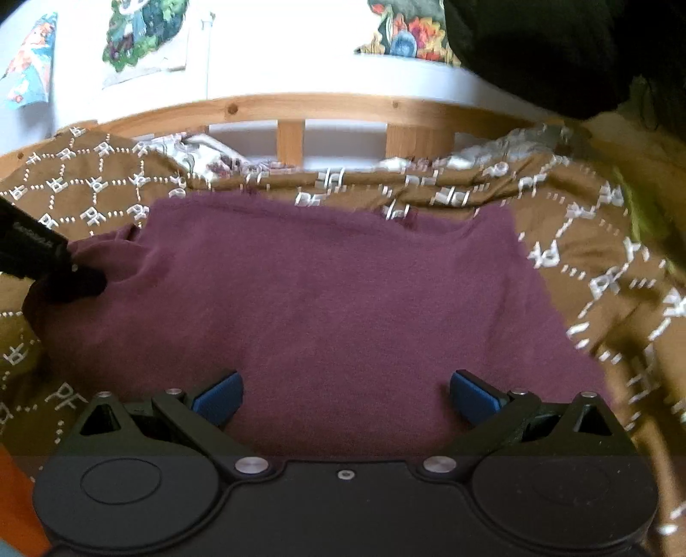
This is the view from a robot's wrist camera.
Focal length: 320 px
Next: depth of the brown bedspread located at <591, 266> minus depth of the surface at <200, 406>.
11.7 centimetres more distance.

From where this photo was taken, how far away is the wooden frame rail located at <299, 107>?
47.0 centimetres, roughly.

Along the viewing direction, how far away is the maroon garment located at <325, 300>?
Its depth is about 22.7 centimetres.

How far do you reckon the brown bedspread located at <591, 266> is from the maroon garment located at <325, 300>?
Around 22.4 centimetres, point to point.

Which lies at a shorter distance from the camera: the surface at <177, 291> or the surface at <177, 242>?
The surface at <177, 291> is nearer.

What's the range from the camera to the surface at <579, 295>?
Around 19.7 centimetres.

